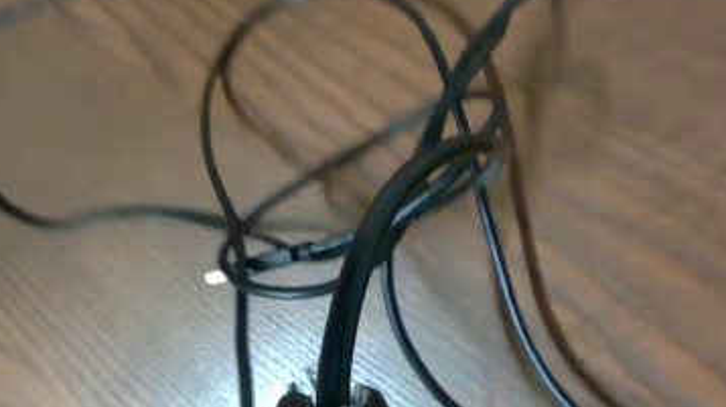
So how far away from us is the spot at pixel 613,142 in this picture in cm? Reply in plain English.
27.5 cm or so.
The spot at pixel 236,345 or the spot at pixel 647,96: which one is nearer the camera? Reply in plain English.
The spot at pixel 647,96, it seems.
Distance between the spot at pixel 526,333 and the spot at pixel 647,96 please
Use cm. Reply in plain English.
They're about 10.8 cm apart.
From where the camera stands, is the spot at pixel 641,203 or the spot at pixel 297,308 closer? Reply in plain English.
The closer one is the spot at pixel 641,203.
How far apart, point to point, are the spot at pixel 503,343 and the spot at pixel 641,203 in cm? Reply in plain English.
I get 7.9 cm.
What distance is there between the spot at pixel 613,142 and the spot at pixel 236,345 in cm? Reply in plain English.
I'd say 19.5 cm.
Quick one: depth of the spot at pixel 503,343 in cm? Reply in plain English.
28.1 cm from the camera.
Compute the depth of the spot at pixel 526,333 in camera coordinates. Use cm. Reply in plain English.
27.7 cm, roughly.
